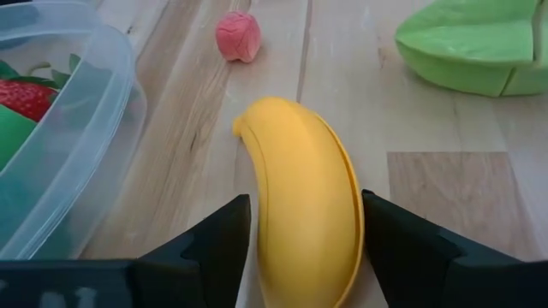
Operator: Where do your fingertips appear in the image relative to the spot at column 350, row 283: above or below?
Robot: above
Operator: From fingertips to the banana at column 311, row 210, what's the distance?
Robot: 1.6 cm
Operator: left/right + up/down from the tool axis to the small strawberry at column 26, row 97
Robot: 15.0 cm left, 3.5 cm up
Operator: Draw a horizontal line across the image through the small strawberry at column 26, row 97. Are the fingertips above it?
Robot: no
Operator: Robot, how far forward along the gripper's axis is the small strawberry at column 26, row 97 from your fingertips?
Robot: 5.8 cm
